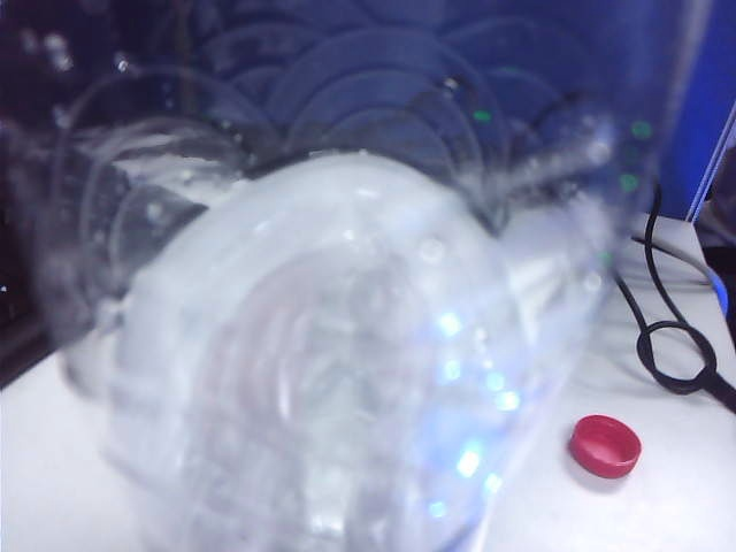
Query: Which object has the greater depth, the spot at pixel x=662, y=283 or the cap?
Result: Out of the spot at pixel x=662, y=283 and the cap, the one further from the camera is the spot at pixel x=662, y=283.
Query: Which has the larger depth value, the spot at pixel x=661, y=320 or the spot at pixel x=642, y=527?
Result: Between the spot at pixel x=661, y=320 and the spot at pixel x=642, y=527, the object deeper in the scene is the spot at pixel x=661, y=320.
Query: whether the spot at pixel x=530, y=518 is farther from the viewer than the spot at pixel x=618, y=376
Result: no
